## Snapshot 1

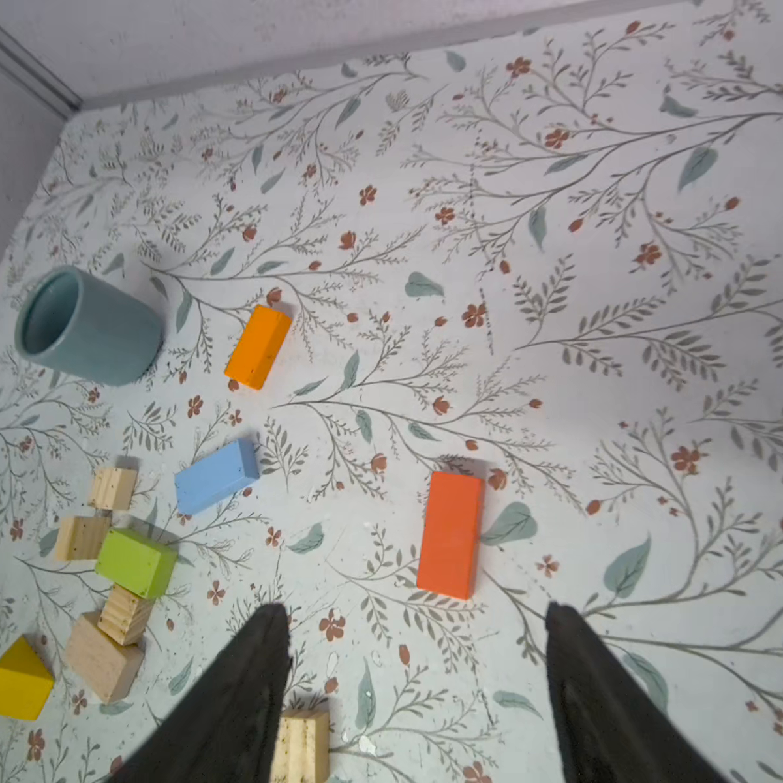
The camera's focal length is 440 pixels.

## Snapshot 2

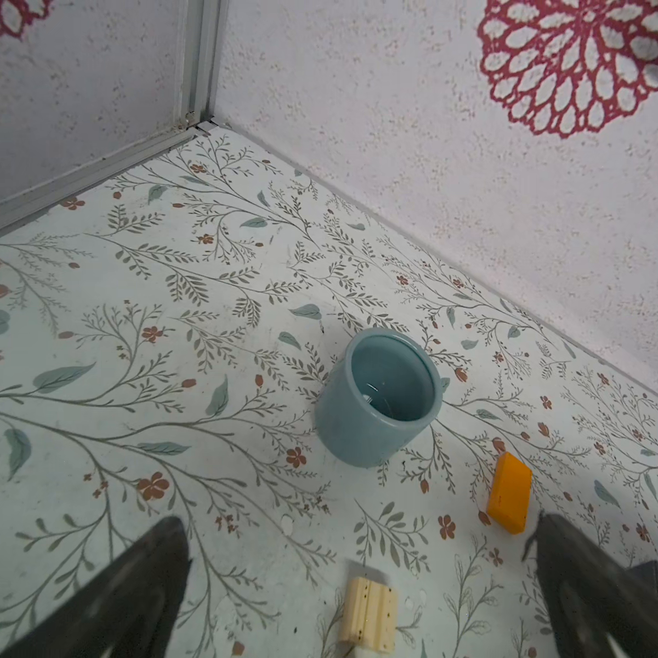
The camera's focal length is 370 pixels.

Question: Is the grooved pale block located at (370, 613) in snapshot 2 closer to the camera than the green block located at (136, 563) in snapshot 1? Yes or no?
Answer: Yes

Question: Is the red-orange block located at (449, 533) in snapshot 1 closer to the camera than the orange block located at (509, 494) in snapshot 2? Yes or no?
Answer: Yes

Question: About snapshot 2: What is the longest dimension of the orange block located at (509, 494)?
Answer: About 6 cm

